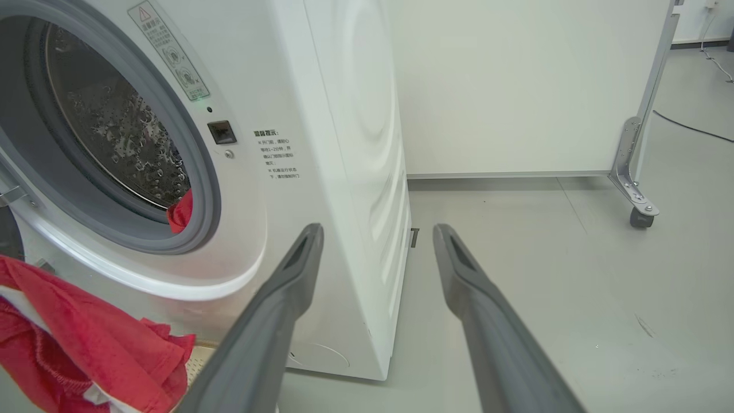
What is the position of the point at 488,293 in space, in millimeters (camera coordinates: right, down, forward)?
(35, 19, 77)

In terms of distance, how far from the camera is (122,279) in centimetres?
43.8

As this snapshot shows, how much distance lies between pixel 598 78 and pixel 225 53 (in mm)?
802

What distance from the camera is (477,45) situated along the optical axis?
0.643 meters

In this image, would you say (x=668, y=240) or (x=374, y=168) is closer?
(x=374, y=168)

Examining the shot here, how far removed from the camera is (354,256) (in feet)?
1.027

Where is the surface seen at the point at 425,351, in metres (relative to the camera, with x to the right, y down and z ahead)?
(0.116, 0.236, 0.518)

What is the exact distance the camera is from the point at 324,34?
0.243 metres

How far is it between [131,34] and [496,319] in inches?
12.49

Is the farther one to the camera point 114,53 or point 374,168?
point 374,168

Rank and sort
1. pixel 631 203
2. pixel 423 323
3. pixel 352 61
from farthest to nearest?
pixel 631 203 → pixel 423 323 → pixel 352 61

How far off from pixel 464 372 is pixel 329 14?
537 millimetres

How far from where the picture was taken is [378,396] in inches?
18.55

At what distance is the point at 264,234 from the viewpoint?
30.0cm

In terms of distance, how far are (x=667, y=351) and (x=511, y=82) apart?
62.5 centimetres

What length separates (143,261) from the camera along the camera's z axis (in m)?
0.428

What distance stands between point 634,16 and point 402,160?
56.3 centimetres

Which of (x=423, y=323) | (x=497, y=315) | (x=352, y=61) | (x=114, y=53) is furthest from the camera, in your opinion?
(x=423, y=323)

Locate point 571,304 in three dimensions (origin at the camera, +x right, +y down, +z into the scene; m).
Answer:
(0.410, 0.157, 0.536)

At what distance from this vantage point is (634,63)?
588 mm

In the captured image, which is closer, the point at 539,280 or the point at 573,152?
the point at 539,280

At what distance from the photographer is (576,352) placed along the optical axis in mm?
465

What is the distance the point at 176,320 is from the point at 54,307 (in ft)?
0.834
